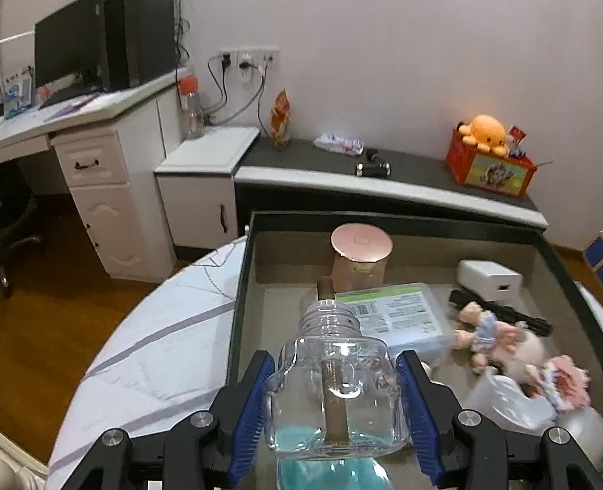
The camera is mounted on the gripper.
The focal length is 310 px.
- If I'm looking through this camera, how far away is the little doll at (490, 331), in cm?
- Depth: 19 centimeters.
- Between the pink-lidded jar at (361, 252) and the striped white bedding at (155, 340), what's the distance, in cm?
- It's about 17 centimeters.
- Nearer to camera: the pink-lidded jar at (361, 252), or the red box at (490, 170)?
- The pink-lidded jar, by the look of it.
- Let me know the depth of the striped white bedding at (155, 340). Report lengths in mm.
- Its depth is about 211 millimeters.
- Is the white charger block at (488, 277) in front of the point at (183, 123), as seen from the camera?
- Yep.
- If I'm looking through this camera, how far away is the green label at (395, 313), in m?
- Around 0.20 meters.
